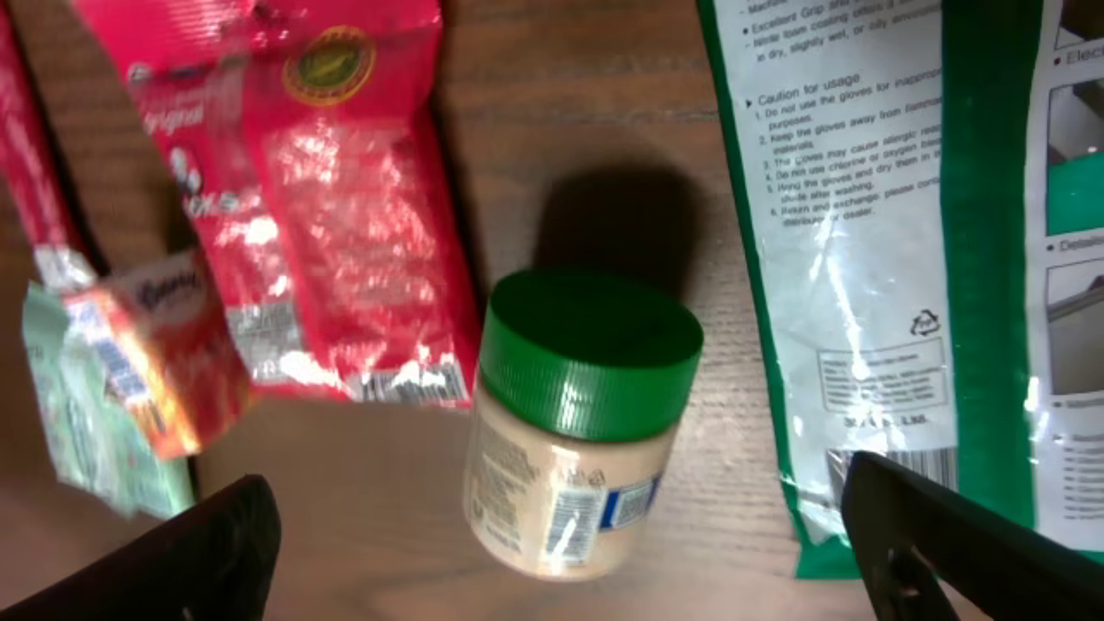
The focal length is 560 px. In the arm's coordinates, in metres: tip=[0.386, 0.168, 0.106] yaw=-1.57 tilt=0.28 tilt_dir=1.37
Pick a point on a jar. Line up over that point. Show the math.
Jar: at (592, 342)
Where the gripper would land: (605, 369)
Offset right in the picture ≈ -0.005 m
Offset up in the picture ≈ 0.003 m
Picture right, in the arm's axes = (cos(yaw), sin(yaw)) = (cos(-1.57), sin(-1.57)) = (0.001, -1.000)
Picture up, in the arm's axes = (-sin(yaw), cos(yaw)) = (1.000, 0.001)
Move = offset right * picture right + offset up * picture up = -0.005 * (0.001, -1.000) + 0.003 * (1.000, 0.001) = (0.003, 0.005) m
Goal = tip + move = (0.386, 0.168) + (0.003, 0.005) = (0.389, 0.173) m
Distance to move = sqrt(0.003^2 + 0.005^2) = 0.006 m
Lined up already (within 0.02 m)? 0.006 < 0.02, so yes
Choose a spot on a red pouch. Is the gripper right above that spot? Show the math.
Red pouch: at (282, 85)
Where the gripper would land: (605, 369)
Offset right in the picture ≈ -0.107 m
Offset up in the picture ≈ 0.067 m
Picture right, in the arm's axes = (cos(yaw), sin(yaw)) = (cos(-1.57), sin(-1.57)) = (0.001, -1.000)
Picture up, in the arm's axes = (-sin(yaw), cos(yaw)) = (1.000, 0.001)
Move = offset right * picture right + offset up * picture up = -0.107 * (0.001, -1.000) + 0.067 * (1.000, 0.001) = (0.067, 0.107) m
Goal = tip + move = (0.386, 0.168) + (0.067, 0.107) = (0.453, 0.275) m
Distance to move = sqrt(0.067^2 + 0.107^2) = 0.126 m
Lined up (within 0.02 m)? 0.126 >= 0.02, so no
